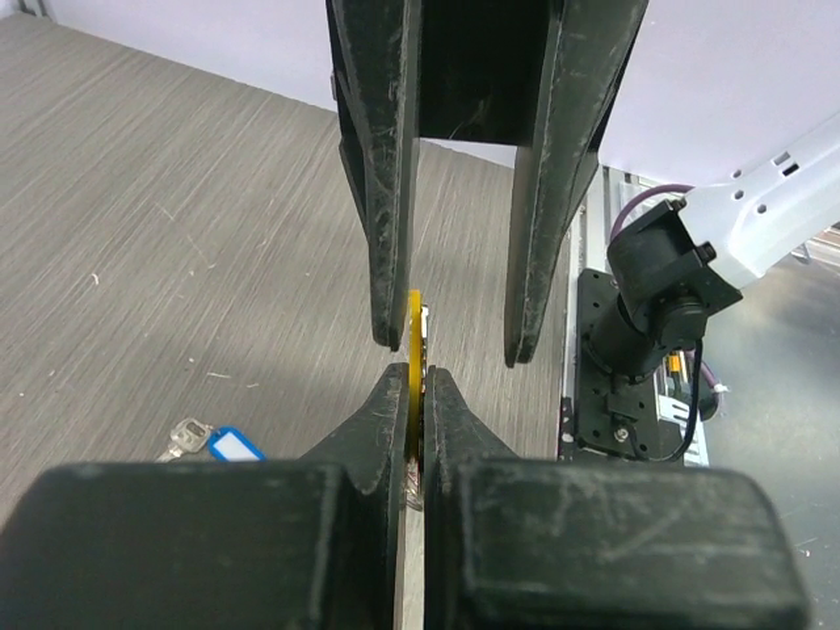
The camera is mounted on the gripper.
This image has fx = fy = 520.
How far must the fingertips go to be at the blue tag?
approximately 250 mm

